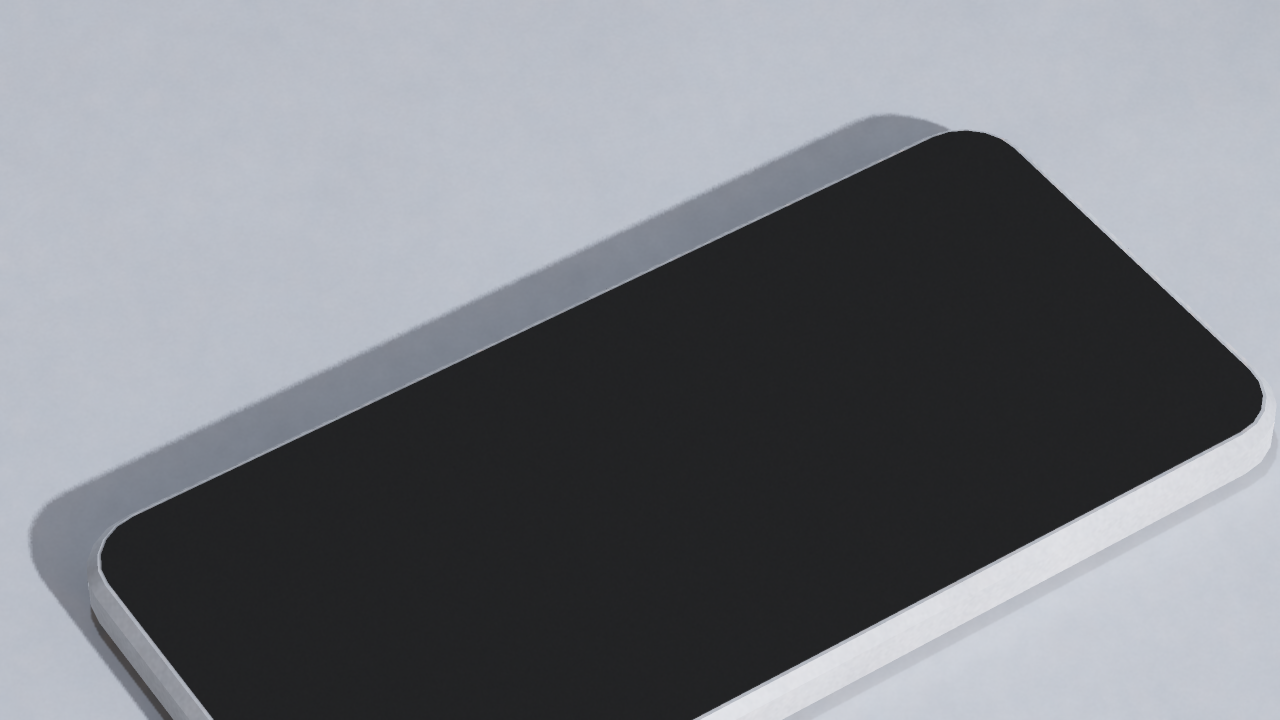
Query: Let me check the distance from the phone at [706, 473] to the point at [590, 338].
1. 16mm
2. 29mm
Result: 2
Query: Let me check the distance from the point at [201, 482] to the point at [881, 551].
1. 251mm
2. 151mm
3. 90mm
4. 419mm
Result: 3
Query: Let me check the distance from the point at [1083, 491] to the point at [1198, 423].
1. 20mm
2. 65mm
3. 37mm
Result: 1
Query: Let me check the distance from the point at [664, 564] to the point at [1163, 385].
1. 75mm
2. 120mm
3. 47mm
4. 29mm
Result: 1
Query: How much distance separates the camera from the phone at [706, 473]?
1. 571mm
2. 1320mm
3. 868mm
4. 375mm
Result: 1
